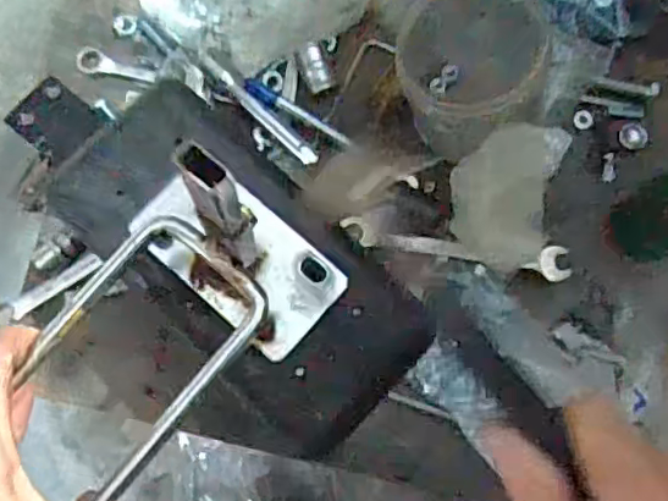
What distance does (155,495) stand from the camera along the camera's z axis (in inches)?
41.77

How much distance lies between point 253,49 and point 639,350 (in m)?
0.367

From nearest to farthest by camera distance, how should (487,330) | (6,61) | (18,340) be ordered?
(18,340) < (487,330) < (6,61)

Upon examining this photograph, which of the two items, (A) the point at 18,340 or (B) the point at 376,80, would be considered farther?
(B) the point at 376,80

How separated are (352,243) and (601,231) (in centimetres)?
19.1

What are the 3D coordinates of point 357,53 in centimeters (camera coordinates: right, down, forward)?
(1.8, -15.5, 55.8)

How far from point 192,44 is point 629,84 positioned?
34.1 centimetres

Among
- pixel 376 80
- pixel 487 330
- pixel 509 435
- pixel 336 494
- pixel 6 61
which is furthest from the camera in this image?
pixel 6 61

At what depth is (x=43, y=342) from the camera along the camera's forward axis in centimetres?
33.2

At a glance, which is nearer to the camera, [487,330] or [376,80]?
[487,330]

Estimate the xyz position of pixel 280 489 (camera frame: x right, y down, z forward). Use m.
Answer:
(-0.079, 0.349, 1.035)

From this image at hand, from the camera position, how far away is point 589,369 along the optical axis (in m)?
0.503

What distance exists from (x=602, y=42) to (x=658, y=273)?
18.1 cm

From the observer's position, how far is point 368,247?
0.522 m

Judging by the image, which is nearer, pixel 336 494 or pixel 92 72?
pixel 92 72

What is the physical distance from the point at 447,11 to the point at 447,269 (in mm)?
199

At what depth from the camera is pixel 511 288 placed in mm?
516

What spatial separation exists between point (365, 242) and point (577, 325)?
166 mm

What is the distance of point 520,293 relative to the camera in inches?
20.38

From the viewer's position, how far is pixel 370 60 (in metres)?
0.557

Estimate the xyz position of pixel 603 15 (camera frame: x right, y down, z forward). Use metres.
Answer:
(0.203, -0.177, 0.539)

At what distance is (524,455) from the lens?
0.274m

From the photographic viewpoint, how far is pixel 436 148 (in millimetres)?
540
